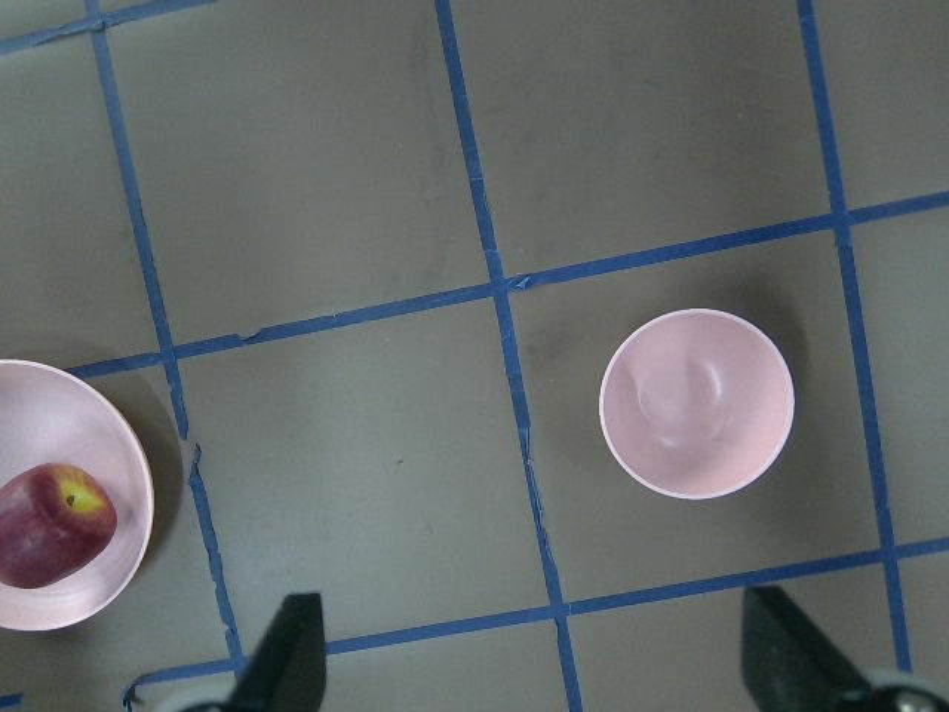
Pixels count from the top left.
- Which thirds line would the bowl at pixel x=697, y=392 have to cross the centre of the frame to reach: right or left?
= left
- If you stood in front of the camera facing into its lens, which hand would be on the side of the bowl at pixel x=697, y=392: right or left?
= left
- Swinging the camera right or left would put the apple at pixel x=57, y=512 closer to the centre of view. Which is it?
= left
- To push the apple at pixel x=57, y=512 aside, should the gripper travel along the left or right part of the frame?
= left
